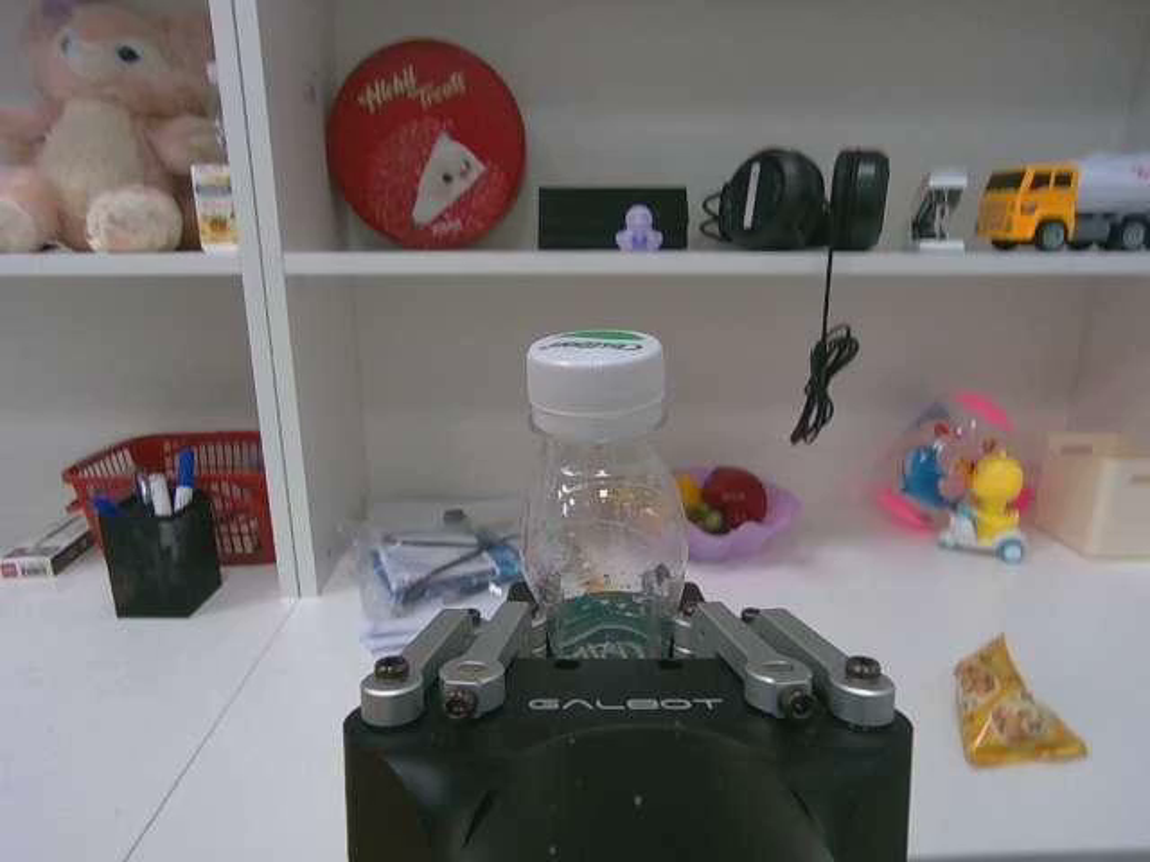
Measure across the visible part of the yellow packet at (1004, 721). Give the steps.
True size ~ 6.5 cm
Endpoints: (964, 752), (1035, 698)
Size in the image = sqrt((1035 - 964)**2 + (752 - 698)**2) = 89 px
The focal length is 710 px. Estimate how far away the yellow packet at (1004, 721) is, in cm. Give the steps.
Distance from the camera = focal length * true size / size in the image = 710 * 6.5 / 89 = 51.9 cm
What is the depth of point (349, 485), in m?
0.85
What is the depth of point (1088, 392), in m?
0.92
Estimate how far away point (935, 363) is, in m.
0.93
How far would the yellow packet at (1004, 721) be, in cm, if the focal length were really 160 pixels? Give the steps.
Distance from the camera = focal length * true size / size in the image = 160 * 6.5 / 89 = 11.7 cm
